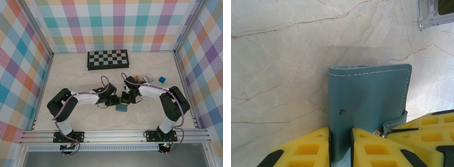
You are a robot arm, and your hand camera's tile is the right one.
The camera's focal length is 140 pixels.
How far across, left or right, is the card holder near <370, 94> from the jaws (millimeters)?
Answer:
Best guess: 18 millimeters to the right.
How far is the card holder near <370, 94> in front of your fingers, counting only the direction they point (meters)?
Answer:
It's 0.008 meters.
